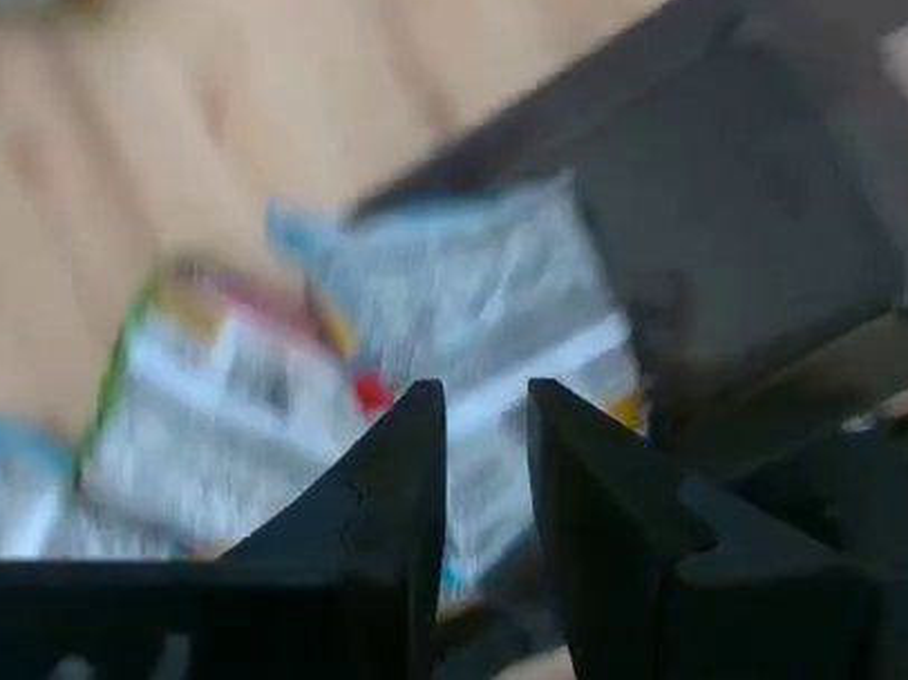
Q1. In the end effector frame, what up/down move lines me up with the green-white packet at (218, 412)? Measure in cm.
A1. down 8.6

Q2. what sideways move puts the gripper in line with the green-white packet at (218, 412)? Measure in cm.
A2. left 8.9

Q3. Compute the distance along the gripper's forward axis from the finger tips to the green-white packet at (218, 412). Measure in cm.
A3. 14.3

